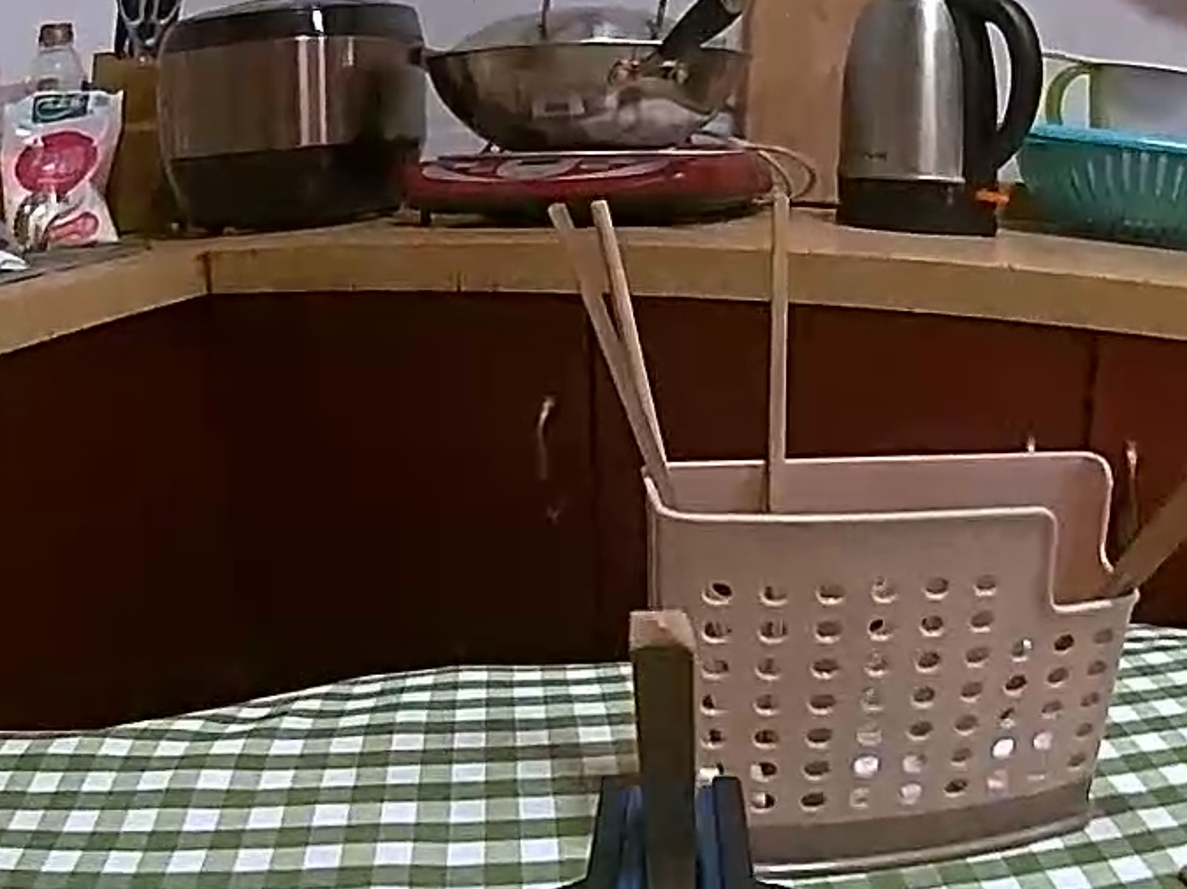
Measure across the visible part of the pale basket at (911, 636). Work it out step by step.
Actual size ≈ 15.4 cm
Edges: (887, 460), (897, 862)
Apparent size = sqrt((897 - 887)^2 + (862 - 460)^2) = 402 px
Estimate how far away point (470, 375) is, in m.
0.817
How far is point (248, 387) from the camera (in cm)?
87.1
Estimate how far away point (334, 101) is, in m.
0.932
